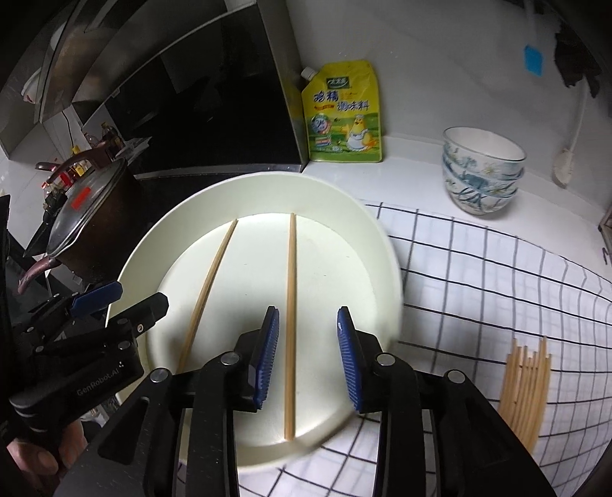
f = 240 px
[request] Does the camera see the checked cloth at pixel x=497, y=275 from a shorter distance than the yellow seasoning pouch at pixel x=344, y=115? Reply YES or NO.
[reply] YES
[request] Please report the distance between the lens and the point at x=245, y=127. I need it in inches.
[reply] Roughly 13.4 in.
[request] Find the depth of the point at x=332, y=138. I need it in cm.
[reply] About 34.9 cm.
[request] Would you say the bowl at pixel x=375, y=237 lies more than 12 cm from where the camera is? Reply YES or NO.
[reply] YES
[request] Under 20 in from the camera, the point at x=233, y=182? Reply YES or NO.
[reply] YES
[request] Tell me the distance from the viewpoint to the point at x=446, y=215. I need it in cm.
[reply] Roughly 24.8 cm from the viewpoint.
